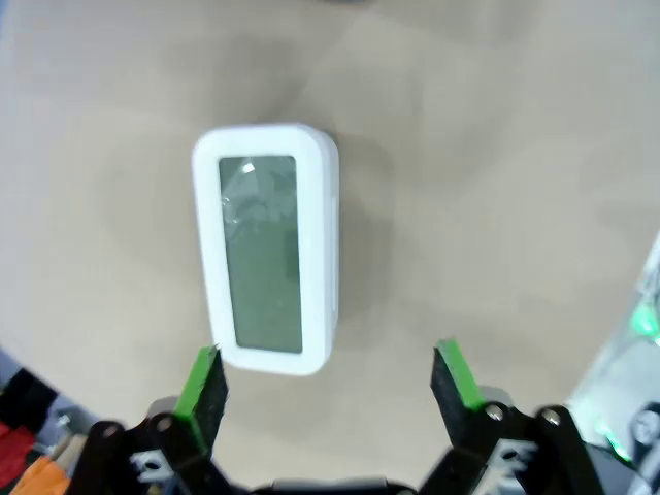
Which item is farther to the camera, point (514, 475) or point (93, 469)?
point (514, 475)

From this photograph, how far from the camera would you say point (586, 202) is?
0.199 meters

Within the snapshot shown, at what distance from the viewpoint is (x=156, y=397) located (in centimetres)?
30.3

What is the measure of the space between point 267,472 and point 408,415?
0.156 meters

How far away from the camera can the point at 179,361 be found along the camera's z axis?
0.924 feet

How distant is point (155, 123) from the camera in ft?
0.720

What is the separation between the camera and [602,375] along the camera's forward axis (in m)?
0.382

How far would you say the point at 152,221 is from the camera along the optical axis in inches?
9.57

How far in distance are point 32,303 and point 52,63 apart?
234 millimetres

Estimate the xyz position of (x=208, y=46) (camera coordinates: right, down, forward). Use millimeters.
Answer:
(-75, -128, 200)

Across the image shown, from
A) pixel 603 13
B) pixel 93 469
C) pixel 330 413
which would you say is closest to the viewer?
pixel 93 469

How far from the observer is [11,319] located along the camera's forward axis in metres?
0.311

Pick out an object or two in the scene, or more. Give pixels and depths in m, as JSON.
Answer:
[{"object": "loose digital clock", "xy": [269, 246], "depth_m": 0.188}]

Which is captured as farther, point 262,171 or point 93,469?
point 262,171

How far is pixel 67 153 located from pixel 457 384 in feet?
0.986

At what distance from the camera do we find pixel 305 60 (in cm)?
19.7

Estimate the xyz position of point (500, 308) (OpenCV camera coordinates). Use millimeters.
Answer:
(114, 37, 230)

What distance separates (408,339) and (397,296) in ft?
0.112
